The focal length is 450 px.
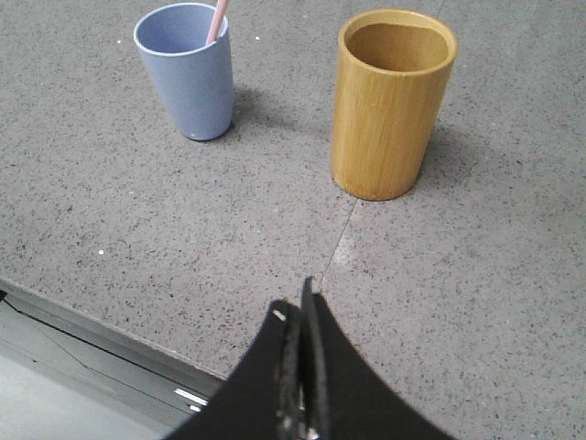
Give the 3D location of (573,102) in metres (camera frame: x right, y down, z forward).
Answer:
(0.292, -0.110, 0.468)

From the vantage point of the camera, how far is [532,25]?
1.820 feet

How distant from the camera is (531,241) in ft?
1.21

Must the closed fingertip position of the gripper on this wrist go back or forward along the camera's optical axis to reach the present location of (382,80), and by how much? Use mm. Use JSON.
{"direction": "forward", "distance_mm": 181}

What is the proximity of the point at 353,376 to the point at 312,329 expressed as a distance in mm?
18

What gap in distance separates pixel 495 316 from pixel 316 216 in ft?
0.52

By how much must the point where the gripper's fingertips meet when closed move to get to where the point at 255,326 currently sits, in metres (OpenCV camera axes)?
(-0.028, 0.054, 0.214)

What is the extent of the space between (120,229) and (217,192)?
88 mm

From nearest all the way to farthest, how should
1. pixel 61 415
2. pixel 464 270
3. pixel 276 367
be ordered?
pixel 276 367 < pixel 464 270 < pixel 61 415

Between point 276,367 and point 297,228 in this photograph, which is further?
point 297,228

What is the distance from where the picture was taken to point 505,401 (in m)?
0.29

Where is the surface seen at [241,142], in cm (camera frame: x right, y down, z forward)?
(-4.8, -6.6, 44.6)

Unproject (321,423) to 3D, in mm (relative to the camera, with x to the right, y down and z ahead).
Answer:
(5, 31, 66)

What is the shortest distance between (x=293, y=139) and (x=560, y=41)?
349 mm

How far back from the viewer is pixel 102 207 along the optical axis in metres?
0.40

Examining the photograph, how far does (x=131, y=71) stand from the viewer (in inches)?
20.53

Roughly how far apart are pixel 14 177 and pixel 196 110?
0.610 feet

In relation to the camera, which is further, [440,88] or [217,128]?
[217,128]

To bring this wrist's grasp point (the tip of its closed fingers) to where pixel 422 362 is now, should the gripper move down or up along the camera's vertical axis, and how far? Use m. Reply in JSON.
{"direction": "down", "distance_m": 0.073}

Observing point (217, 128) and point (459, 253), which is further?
point (217, 128)

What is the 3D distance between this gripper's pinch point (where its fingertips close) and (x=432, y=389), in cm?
22.3

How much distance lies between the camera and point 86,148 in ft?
1.47

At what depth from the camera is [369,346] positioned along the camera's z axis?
0.32 meters

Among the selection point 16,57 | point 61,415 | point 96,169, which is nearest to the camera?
point 96,169

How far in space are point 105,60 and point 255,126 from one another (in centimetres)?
21.7

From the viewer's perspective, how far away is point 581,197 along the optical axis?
15.49 inches

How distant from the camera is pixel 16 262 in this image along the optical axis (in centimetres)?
37.1
